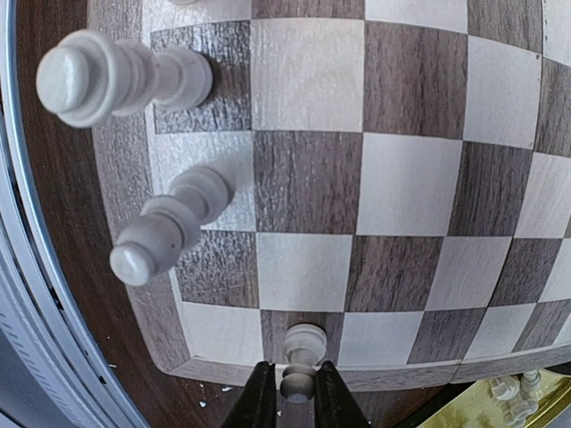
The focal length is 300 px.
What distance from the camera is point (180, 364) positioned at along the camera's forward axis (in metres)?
0.120

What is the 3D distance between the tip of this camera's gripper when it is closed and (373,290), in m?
0.039

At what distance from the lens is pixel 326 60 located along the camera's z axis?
71 millimetres

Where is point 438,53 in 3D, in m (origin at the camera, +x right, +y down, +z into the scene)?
(0.040, -0.042, 0.067)

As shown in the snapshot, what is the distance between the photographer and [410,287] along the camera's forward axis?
0.312 ft

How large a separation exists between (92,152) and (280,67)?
0.092 metres

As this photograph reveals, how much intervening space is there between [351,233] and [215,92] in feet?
0.184

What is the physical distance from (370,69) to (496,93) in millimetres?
39

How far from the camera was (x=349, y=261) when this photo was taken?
93 mm

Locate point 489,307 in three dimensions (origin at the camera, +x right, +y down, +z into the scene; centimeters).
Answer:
(7.8, 3.7, 9.6)

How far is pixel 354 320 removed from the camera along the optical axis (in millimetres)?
102

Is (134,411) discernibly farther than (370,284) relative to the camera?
Yes

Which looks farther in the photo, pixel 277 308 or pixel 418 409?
pixel 418 409

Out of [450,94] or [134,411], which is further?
[134,411]

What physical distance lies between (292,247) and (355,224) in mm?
20

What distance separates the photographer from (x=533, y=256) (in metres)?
0.087

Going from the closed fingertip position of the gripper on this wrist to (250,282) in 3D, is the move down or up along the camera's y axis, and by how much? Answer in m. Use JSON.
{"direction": "up", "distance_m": 0.031}

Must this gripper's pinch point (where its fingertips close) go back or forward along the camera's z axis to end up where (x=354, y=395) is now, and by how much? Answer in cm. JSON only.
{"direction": "forward", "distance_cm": 6.7}

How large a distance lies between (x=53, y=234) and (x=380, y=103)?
0.167 meters

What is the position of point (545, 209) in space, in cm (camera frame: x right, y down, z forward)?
(8.9, -0.1, 8.0)

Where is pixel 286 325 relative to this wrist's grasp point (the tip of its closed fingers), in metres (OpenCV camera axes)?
(-0.003, -0.013, 0.013)

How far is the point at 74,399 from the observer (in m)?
0.197

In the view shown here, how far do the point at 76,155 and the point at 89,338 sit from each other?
125 mm

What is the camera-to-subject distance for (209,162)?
84mm

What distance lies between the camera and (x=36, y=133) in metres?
0.108

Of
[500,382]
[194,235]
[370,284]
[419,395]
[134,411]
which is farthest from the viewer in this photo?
[134,411]

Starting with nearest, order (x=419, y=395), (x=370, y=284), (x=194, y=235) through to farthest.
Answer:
(x=194, y=235)
(x=370, y=284)
(x=419, y=395)
